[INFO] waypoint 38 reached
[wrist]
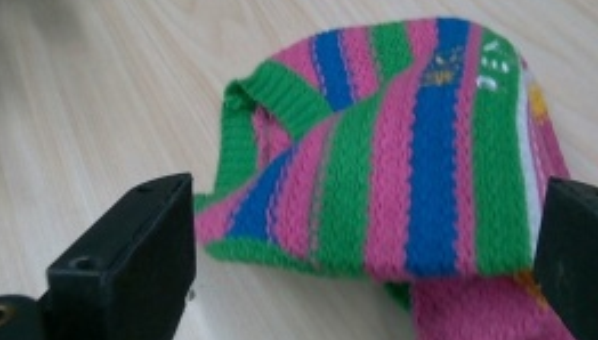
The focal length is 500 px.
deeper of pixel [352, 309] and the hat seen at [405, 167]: pixel [352, 309]
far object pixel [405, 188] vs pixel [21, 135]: pixel [21, 135]
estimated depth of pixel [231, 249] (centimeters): 16.0
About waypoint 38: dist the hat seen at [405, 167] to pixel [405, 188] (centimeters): 0.7
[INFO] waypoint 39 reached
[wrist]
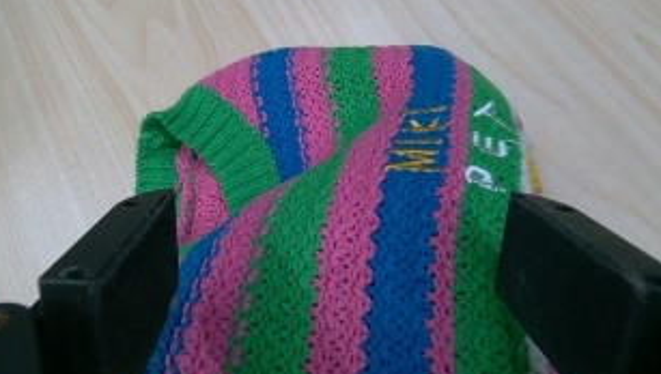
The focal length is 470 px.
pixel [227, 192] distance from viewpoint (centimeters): 17.1
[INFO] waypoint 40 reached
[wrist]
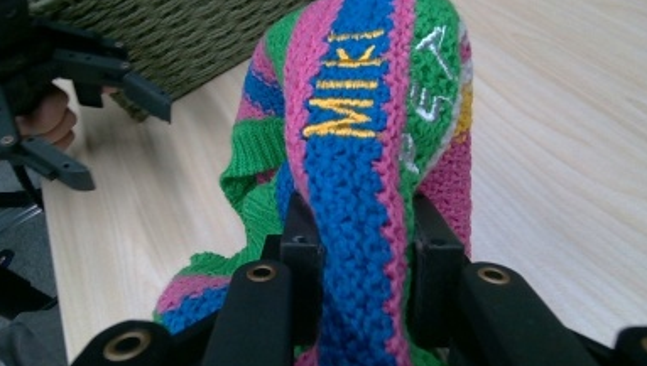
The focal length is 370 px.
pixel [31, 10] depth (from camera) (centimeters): 25.6
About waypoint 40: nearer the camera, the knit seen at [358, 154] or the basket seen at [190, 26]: knit
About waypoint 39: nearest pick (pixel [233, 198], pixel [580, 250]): pixel [580, 250]
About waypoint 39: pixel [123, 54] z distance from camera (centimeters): 20.6
